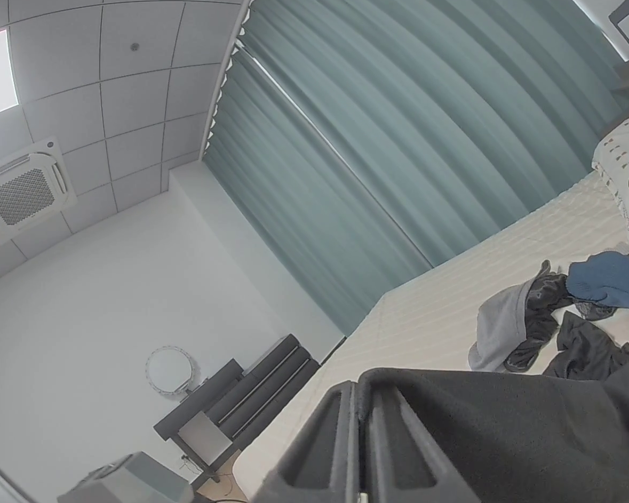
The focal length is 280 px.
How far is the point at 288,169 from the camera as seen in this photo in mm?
2430

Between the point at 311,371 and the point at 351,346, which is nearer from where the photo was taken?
the point at 351,346

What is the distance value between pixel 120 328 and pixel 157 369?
0.572 metres

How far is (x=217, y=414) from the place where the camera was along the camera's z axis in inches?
91.43

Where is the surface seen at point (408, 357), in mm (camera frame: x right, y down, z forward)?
(321, 375, 899)

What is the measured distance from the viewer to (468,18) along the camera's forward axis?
1.003m

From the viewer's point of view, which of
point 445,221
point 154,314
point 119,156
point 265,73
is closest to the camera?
point 445,221

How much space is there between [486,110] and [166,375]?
3.452 m

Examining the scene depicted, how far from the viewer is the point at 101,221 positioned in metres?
2.887

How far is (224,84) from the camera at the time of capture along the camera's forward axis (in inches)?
96.60

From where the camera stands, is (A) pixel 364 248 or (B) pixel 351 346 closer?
(B) pixel 351 346

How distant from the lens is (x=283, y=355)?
2.859 meters

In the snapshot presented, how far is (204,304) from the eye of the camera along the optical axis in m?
3.047

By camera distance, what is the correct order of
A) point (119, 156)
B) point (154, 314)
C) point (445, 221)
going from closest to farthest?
point (445, 221) < point (119, 156) < point (154, 314)

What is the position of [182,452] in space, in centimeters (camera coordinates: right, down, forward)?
(-136.7, 197.9, 229.7)

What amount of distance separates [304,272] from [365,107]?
6.202ft

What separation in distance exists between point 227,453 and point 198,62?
3.679 meters

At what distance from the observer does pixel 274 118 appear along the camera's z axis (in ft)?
7.320

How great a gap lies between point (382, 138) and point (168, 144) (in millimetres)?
2328

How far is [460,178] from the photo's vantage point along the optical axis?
1478 mm

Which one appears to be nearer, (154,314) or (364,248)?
(364,248)

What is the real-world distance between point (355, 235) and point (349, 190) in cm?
39.8

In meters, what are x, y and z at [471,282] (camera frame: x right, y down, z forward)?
(0.623, 0.130, 0.992)
